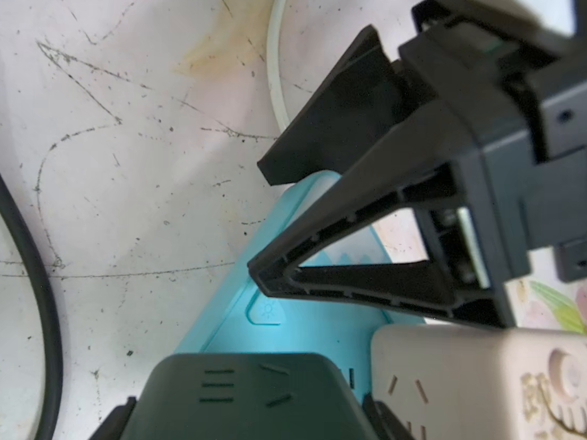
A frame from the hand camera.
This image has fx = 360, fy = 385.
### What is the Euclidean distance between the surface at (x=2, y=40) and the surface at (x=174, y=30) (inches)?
3.2 inches

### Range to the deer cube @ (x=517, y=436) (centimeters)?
11.2 centimeters

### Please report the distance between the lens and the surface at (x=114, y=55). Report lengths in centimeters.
17.4 centimeters

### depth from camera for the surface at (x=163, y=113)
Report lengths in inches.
7.2 inches

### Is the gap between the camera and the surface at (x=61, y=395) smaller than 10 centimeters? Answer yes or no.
no

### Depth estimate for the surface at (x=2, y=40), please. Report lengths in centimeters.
14.9 centimeters

